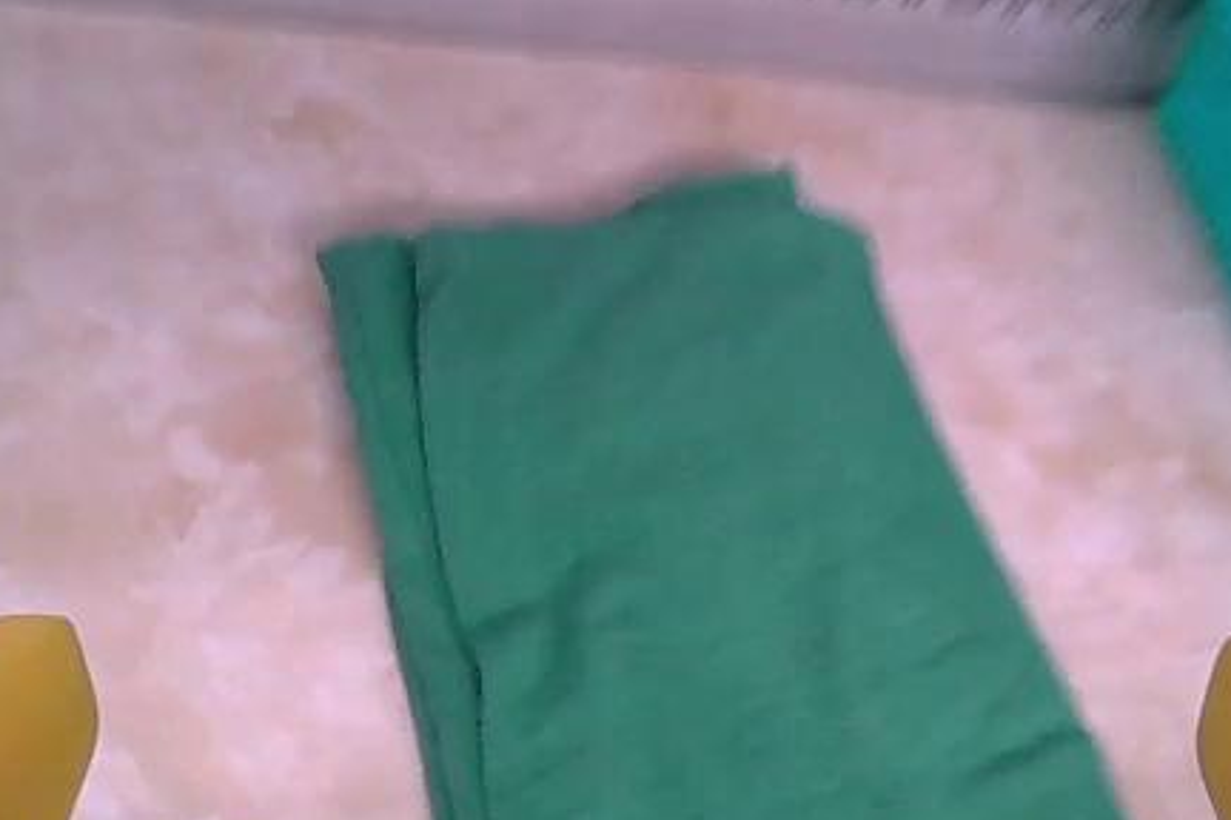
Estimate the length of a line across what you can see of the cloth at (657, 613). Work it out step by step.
Physical span: about 23.0 cm
Endpoints: (401, 663), (989, 549)
Apparent span = sqrt((989 - 401)^2 + (663 - 549)^2) = 599 px
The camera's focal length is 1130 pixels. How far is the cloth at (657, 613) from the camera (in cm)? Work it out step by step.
Distance from the camera = focal length * physical span / apparent span = 1130 * 23.0 / 599 = 43.4 cm
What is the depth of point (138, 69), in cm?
48.4
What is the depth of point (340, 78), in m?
0.509
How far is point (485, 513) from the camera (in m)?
0.400
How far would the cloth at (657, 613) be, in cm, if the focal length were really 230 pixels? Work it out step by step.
Distance from the camera = focal length * physical span / apparent span = 230 * 23.0 / 599 = 8.8 cm
